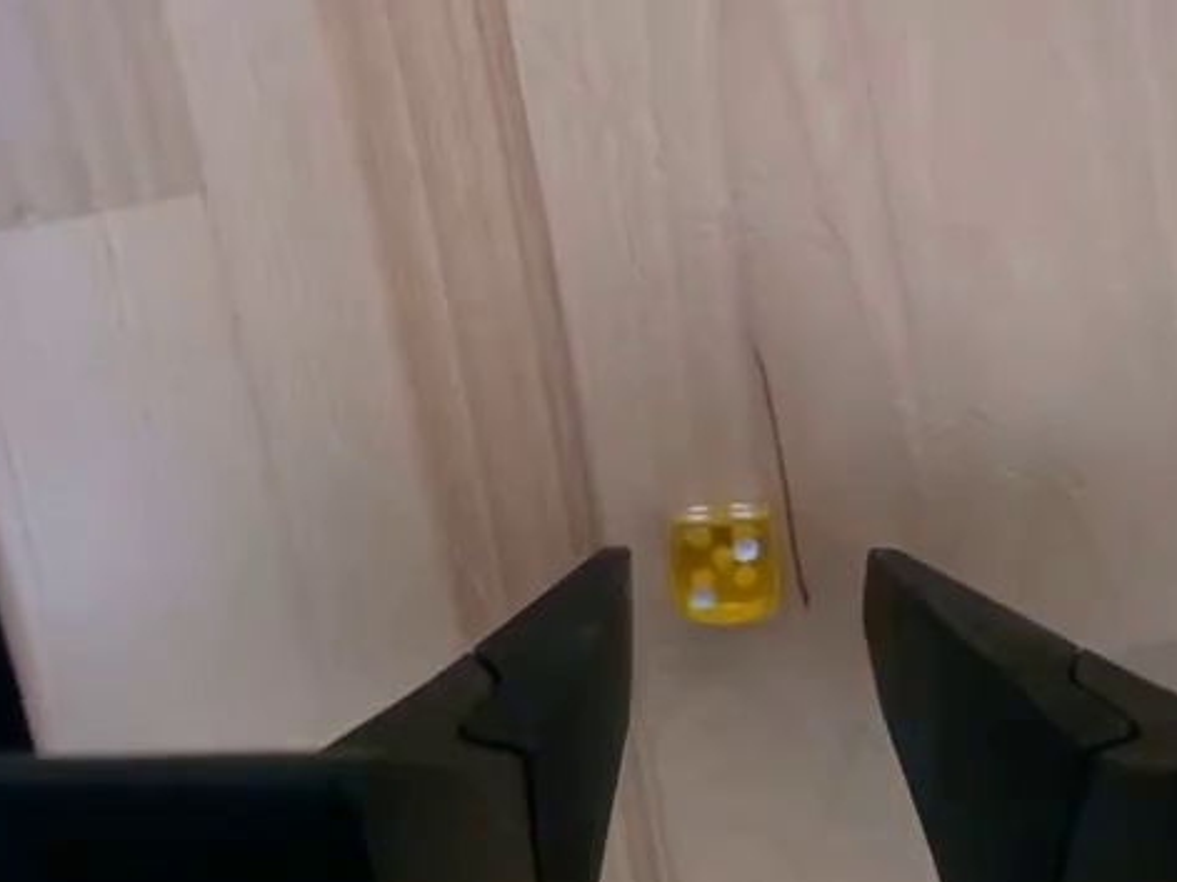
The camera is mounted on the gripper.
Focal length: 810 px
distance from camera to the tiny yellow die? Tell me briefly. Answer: It's roughly 4.3 inches from the lens.
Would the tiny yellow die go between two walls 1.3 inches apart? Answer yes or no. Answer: yes
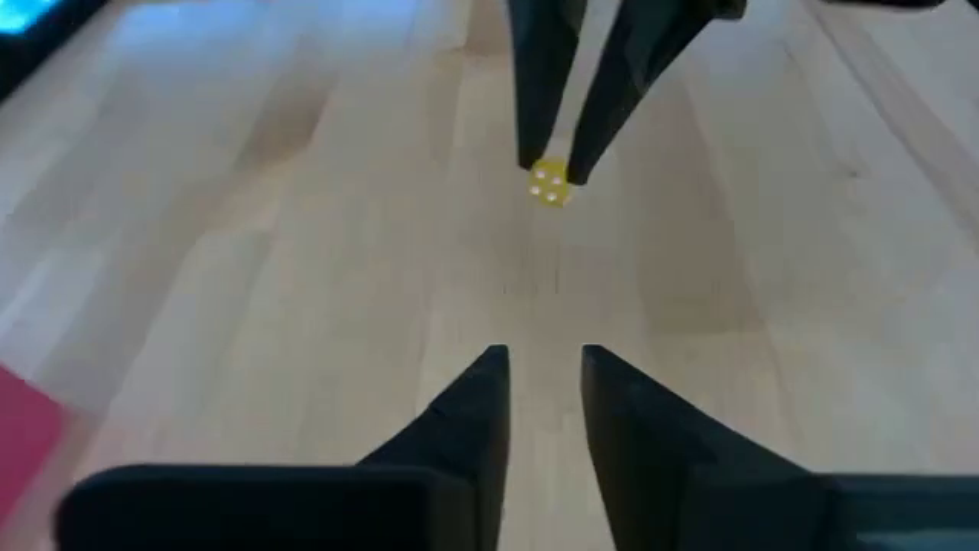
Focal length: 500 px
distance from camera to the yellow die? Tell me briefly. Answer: It's roughly 7.3 inches from the lens.
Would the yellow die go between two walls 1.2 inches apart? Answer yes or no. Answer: yes
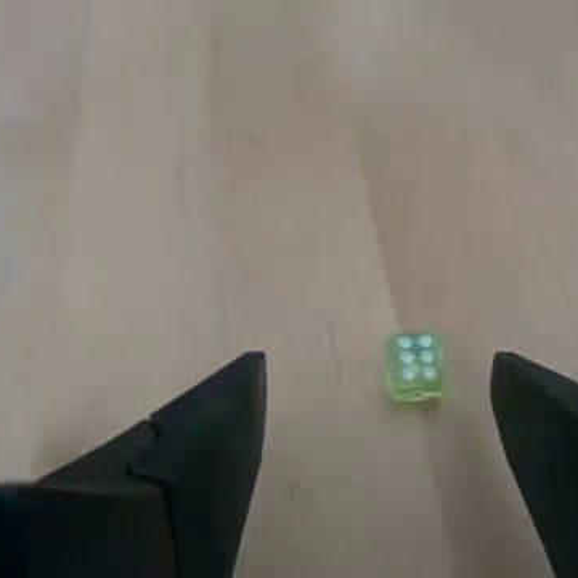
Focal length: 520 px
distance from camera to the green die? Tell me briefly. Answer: It's roughly 5.0 inches from the lens.
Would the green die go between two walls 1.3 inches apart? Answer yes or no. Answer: yes
